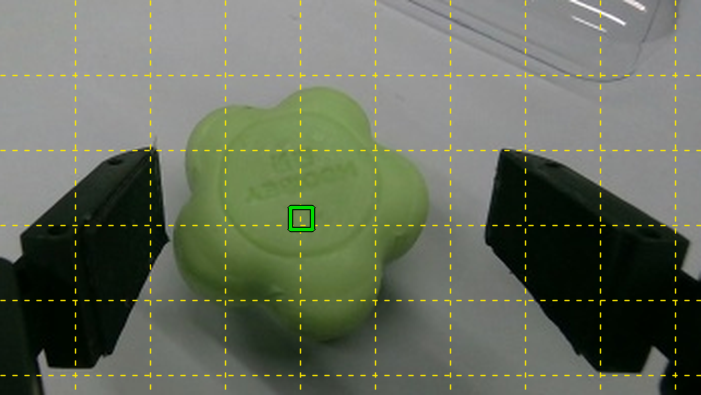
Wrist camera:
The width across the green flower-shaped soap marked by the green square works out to 0.061 m.
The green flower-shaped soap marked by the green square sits 0.103 m from the camera.
